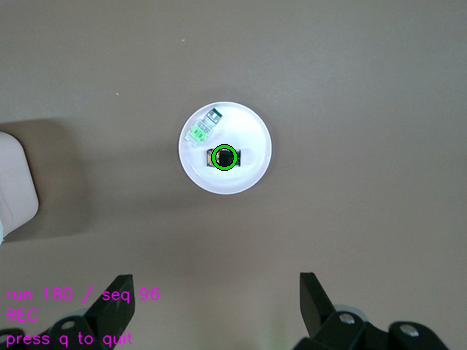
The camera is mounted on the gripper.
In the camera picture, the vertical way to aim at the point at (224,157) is up.
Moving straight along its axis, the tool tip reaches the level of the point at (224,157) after 396 mm.
